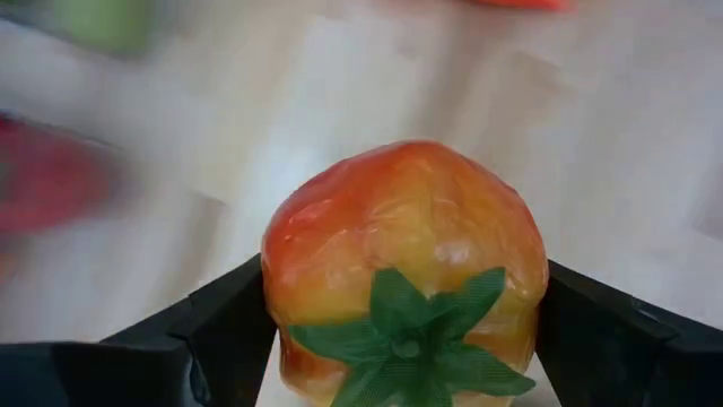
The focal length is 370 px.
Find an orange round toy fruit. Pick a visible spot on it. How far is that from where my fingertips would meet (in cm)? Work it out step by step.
Where the fingertips would meet: pixel (398, 271), depth ≈ 11.0 cm
Orange round toy fruit: pixel (404, 209), depth ≈ 7.0 cm
Forward = object depth - fingertip depth = 7.0 - 11.0 = -4.0 cm
Right of the fingertips ≈ -0.2 cm
Down from the fingertips ≈ -1.9 cm
Straight-line distance = √(forward² + right² + down²) = √((-4.0)² + (-0.2)² + (-1.9)²) = 4.4 cm
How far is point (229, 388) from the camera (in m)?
0.072
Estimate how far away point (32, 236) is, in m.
0.263
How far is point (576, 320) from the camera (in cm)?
7.7
